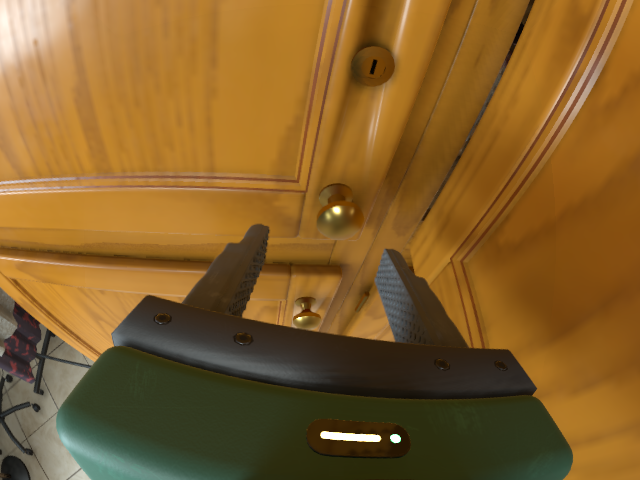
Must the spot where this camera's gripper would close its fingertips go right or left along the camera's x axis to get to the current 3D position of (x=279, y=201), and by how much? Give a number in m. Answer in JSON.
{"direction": "left", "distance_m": 0.033}

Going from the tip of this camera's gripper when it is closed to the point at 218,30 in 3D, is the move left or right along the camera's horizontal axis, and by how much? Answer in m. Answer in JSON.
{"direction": "left", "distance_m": 0.057}

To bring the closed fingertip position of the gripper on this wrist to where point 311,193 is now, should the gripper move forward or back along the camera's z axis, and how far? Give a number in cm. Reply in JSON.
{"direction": "forward", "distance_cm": 3.6}

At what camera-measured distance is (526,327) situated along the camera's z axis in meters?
0.127

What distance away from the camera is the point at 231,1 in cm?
11.6

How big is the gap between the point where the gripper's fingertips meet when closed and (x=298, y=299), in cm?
17.7

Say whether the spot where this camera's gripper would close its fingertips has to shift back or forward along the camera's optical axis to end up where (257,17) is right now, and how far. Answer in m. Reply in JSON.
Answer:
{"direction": "back", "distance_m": 0.060}

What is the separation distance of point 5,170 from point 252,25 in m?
0.256

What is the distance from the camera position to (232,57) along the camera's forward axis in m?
0.142

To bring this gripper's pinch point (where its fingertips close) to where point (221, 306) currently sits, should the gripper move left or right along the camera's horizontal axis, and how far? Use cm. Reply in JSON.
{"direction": "left", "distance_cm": 3.5}

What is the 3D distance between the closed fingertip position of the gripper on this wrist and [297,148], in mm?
75

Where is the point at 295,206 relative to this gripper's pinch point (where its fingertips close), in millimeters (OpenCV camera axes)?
(-22, -35, 45)

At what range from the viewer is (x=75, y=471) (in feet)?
2.790

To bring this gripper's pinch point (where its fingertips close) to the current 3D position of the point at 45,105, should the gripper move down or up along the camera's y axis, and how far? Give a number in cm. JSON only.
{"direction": "up", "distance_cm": 10.3}

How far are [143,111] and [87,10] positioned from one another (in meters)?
0.079

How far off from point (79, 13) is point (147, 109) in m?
0.081

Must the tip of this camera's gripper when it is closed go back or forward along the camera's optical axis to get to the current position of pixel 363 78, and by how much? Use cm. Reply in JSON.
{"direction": "back", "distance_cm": 3.5}

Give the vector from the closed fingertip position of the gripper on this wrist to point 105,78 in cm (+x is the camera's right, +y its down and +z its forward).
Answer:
(-13.5, -10.9, -5.2)

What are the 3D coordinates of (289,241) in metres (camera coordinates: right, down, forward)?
(-0.030, 0.001, 0.296)

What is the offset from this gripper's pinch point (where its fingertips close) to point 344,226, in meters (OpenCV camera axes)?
(0.014, -0.018, 0.015)
